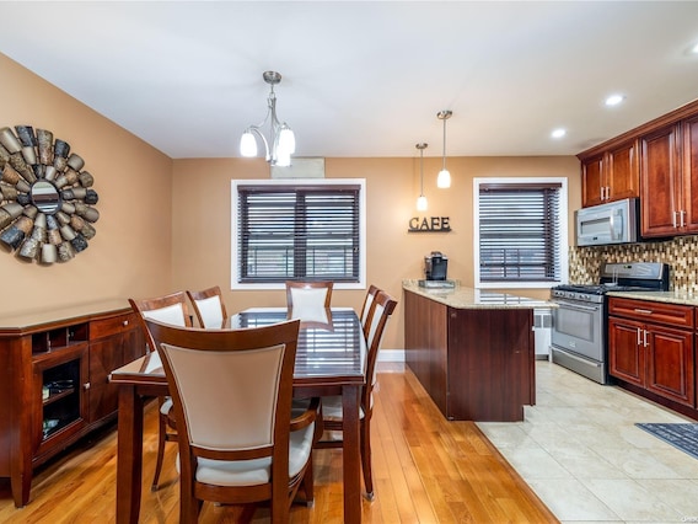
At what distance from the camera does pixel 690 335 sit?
8.42ft

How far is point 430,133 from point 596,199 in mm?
2172

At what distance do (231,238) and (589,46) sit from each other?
142 inches

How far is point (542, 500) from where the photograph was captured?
1727 millimetres

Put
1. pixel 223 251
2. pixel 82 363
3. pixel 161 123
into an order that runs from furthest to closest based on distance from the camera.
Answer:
pixel 223 251
pixel 161 123
pixel 82 363

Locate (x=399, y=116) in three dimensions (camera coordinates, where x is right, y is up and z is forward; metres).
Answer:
(0.44, 1.29, 2.92)

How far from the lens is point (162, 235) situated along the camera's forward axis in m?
3.71

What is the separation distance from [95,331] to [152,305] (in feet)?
2.46

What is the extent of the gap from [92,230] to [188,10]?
1.90m

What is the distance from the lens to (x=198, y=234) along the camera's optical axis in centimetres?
393

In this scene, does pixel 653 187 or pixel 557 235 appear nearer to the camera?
pixel 653 187

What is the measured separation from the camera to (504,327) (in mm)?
2529

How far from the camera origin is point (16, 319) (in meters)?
1.79

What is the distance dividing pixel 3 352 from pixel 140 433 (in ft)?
3.06

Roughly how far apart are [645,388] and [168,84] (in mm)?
4537

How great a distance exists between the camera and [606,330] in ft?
10.8

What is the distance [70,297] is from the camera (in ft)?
7.84

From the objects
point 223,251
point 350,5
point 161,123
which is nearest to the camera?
point 350,5

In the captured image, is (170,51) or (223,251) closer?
(170,51)

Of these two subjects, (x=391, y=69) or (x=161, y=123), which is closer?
(x=391, y=69)

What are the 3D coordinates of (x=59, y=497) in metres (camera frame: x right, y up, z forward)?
(-1.53, -1.25, 1.64)

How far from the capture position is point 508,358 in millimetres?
2529

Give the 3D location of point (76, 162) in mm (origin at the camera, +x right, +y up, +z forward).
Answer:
(-2098, 760, 2399)
